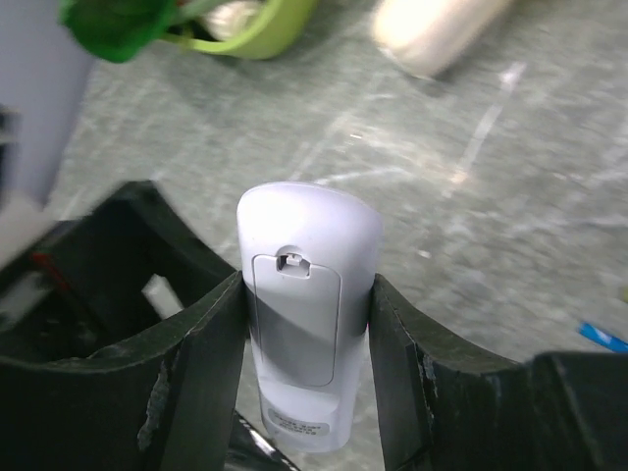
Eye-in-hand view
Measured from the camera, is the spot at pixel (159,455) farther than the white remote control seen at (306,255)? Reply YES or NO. NO
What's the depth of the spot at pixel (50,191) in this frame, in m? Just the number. 0.608
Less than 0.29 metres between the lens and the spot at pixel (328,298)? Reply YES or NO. YES
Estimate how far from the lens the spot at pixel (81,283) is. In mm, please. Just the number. 163
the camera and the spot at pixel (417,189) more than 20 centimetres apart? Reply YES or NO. YES
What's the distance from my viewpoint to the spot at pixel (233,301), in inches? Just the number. 4.6
